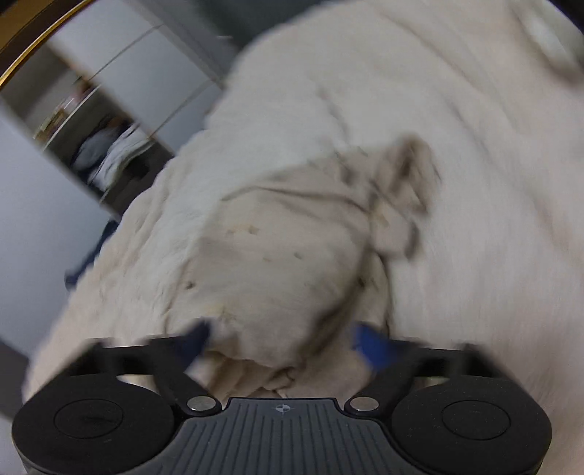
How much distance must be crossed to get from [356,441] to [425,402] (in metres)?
0.023

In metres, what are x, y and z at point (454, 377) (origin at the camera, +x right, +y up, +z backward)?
(0.050, -0.035, -0.064)

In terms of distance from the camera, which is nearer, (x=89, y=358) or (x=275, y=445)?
(x=275, y=445)

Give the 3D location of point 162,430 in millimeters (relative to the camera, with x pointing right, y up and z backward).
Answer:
(-27, -38, -48)

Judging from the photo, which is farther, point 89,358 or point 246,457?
point 89,358

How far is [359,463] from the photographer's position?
0.139 feet

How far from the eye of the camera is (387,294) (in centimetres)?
17.7

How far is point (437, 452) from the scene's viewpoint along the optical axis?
40mm

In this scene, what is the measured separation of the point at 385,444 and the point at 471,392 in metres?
0.031

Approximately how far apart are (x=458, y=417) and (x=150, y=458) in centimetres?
7.0

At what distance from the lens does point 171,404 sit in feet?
0.197

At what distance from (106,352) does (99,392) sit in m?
0.029

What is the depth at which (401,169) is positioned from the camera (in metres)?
0.205

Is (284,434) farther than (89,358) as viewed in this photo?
No

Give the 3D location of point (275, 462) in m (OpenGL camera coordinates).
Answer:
(-0.002, -0.039, -0.042)

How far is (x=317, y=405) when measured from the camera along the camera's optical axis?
6.1cm

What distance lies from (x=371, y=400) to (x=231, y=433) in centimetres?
3.6

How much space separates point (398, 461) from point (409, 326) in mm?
125

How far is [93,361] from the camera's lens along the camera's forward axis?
75mm

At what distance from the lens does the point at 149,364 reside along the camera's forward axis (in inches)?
3.00

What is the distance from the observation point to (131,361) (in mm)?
79
